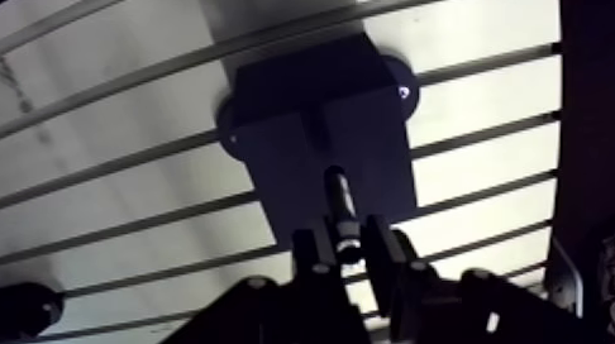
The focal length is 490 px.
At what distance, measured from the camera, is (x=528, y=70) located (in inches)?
11.07

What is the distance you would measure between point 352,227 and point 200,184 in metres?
0.152

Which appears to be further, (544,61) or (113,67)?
(544,61)

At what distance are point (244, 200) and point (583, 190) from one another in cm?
172.6

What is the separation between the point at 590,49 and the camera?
4.333 ft

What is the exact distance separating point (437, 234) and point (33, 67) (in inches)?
11.67

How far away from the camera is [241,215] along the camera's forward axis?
323 millimetres

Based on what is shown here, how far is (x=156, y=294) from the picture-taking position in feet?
1.183

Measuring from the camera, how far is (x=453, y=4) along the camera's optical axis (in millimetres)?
254

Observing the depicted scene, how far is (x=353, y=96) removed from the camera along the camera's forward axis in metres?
0.205

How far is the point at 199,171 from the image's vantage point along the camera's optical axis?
0.300 meters

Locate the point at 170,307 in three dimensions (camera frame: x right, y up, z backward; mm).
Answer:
(-110, -110, -370)

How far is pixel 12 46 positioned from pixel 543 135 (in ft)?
1.142

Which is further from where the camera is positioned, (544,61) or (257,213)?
(257,213)

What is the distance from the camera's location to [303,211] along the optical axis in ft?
0.767

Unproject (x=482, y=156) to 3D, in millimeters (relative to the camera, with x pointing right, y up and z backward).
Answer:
(119, 11, -314)

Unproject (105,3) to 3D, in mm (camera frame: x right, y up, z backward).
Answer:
(-108, 93, -237)

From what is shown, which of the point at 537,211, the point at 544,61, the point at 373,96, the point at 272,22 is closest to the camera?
the point at 373,96

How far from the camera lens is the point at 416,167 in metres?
0.315

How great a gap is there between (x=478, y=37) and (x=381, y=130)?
105mm

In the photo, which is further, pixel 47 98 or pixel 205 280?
pixel 205 280

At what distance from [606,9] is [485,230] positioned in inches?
52.04

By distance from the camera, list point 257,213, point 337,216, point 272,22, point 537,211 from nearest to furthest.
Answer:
point 337,216, point 272,22, point 257,213, point 537,211
